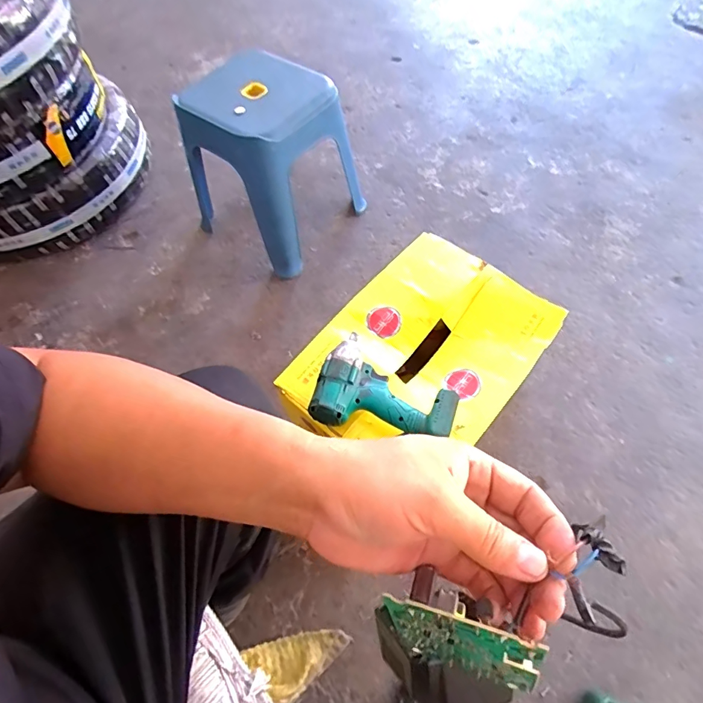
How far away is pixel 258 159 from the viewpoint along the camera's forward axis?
2.504 ft

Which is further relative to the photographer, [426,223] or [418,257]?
[426,223]

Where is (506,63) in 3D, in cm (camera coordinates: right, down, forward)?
(49.1, -91.4, 136.4)

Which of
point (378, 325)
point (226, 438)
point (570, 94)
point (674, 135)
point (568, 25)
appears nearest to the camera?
point (226, 438)

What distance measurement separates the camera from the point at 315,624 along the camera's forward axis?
679 millimetres

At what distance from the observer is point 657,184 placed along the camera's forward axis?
1083 mm

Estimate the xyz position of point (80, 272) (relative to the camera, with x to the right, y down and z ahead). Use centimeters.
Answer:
(-69.4, -20.2, 110.0)

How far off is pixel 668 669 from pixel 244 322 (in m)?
0.906

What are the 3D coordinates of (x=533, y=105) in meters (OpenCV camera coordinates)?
(0.542, -0.730, 1.277)

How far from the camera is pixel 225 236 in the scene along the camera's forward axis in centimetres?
105.7

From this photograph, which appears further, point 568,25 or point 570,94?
point 568,25

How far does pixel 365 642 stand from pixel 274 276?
72.4 cm

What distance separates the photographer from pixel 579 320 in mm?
886

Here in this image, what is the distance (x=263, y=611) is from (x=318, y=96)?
2.950ft

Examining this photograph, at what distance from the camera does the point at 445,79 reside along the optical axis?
1295 mm

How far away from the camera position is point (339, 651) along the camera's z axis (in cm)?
64.8

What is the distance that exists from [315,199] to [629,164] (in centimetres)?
82.7

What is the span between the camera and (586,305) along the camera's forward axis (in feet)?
2.981

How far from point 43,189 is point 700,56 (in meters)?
1.875

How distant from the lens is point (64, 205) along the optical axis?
0.983 metres

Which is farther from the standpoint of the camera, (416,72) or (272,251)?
(416,72)

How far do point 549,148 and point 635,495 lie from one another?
90.8cm

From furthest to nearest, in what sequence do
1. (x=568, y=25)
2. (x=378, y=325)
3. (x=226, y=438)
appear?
(x=568, y=25) > (x=378, y=325) > (x=226, y=438)
